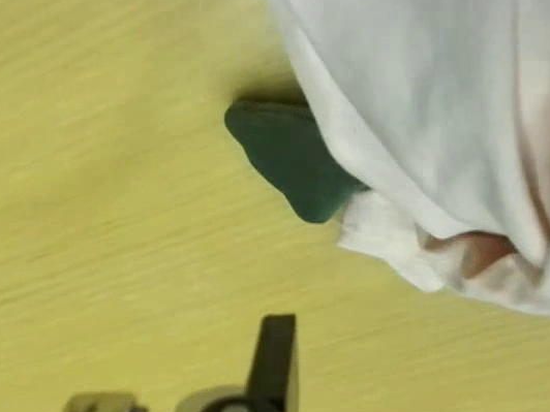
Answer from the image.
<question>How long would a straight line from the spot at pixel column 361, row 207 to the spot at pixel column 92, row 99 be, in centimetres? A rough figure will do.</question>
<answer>13</answer>
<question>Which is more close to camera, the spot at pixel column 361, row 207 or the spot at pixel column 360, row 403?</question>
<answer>spot at pixel column 361, row 207</answer>
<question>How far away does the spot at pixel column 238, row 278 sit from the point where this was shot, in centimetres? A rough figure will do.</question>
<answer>39</answer>
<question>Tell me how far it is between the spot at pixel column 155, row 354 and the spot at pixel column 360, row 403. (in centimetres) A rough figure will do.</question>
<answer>12</answer>
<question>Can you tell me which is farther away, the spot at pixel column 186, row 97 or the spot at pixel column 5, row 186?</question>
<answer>spot at pixel column 5, row 186</answer>
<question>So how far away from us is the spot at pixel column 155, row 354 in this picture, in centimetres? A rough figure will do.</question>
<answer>44</answer>
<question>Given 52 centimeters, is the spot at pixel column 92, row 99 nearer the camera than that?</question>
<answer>yes</answer>
